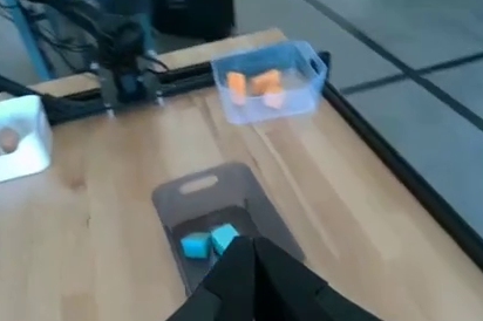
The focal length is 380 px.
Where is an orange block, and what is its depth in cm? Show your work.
Pixel: (266, 80)
Opposite edges: (252, 88), (280, 75)
Apparent size = sqrt((280 - 252)**2 + (88 - 75)**2) = 31 px
True size ~ 6.5 cm
Depth = focal length * true size / apparent size = 380 * 6.5 / 31 = 79.7 cm
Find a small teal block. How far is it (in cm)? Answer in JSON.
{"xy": [222, 232], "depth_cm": 52.1}
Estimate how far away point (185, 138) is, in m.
0.720
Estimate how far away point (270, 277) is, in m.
0.080
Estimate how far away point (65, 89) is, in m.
0.877
